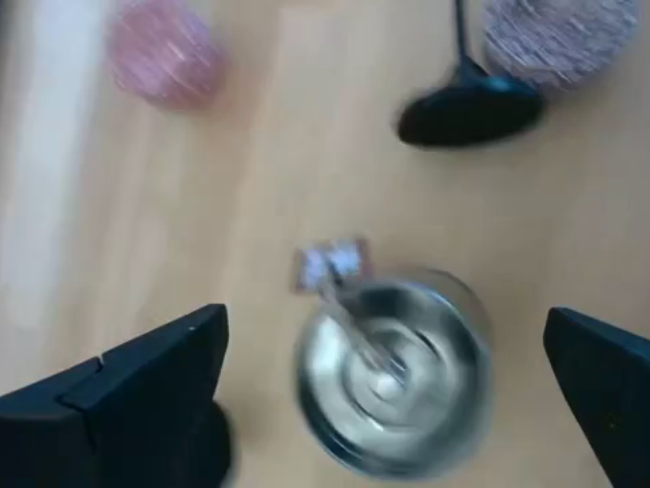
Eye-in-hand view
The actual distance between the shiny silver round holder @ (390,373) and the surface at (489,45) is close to 0.153 meters.
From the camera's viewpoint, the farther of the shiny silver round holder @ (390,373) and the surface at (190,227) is the surface at (190,227).
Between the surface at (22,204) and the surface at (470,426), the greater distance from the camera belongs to the surface at (22,204).
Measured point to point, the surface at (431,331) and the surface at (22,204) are 0.338 meters apart.
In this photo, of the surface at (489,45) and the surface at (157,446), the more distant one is the surface at (489,45).
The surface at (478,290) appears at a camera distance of 0.235 meters.
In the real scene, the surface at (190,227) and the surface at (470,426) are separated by 0.215 meters, point to point.
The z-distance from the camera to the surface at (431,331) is 0.159 meters.
